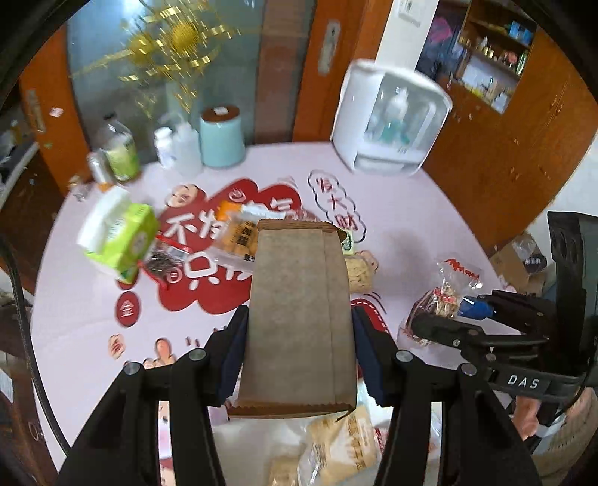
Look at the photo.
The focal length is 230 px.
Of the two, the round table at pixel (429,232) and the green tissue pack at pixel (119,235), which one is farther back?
The round table
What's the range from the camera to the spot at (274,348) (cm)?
9.9 cm
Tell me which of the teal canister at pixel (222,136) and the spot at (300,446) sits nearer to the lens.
The spot at (300,446)
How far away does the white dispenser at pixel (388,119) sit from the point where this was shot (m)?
0.460 m
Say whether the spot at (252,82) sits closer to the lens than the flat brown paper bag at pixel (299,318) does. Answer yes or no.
No
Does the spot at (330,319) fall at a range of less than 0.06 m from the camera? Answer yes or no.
No
